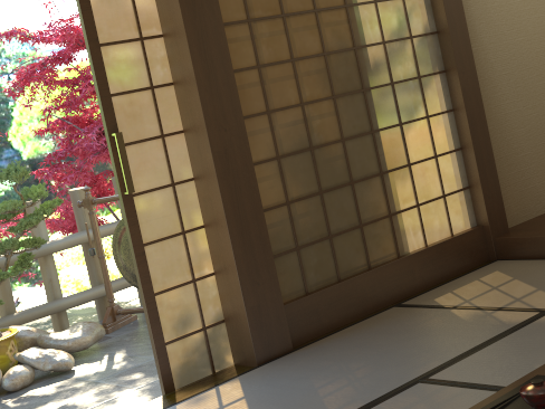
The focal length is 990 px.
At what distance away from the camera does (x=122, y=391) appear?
547cm

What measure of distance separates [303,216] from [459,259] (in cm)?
128

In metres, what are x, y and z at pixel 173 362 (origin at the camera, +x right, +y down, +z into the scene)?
(-0.49, 0.78, 4.94)

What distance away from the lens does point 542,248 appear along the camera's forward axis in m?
6.11

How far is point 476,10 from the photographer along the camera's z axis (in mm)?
6510

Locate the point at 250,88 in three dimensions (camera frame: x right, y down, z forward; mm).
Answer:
(-115, -612, 5221)

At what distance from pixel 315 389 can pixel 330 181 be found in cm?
147

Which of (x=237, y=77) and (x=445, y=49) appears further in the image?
(x=445, y=49)

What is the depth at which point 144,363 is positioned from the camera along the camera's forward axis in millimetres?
5985

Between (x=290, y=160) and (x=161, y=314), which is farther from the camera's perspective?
(x=290, y=160)

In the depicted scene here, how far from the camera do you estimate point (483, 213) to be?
6343mm

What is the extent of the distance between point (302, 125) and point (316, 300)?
3.11 feet

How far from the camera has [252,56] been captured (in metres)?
5.25

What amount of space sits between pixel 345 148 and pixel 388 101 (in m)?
0.48

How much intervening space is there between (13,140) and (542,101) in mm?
6174

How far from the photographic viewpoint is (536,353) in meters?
4.32

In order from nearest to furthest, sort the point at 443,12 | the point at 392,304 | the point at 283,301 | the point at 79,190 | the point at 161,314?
the point at 161,314 < the point at 283,301 < the point at 392,304 < the point at 443,12 < the point at 79,190

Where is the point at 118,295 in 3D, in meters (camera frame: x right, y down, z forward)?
(-1.42, 0.84, 9.14)

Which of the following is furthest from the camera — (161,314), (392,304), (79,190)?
(79,190)

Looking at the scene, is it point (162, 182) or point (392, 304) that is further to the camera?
point (392, 304)

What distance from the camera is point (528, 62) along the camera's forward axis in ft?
22.5

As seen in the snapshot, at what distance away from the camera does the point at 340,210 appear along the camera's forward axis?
5.60 meters

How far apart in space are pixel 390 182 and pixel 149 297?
176 cm
